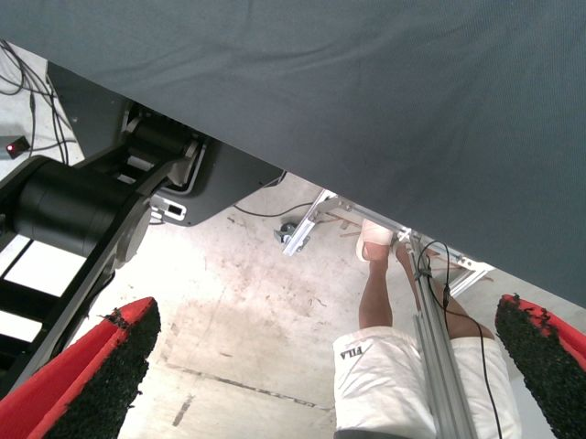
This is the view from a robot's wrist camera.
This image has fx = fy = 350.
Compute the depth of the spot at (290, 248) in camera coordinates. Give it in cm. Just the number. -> 118
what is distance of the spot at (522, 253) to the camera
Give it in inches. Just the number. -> 12
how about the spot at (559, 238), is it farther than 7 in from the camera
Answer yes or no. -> yes
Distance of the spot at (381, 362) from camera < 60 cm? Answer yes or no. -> no
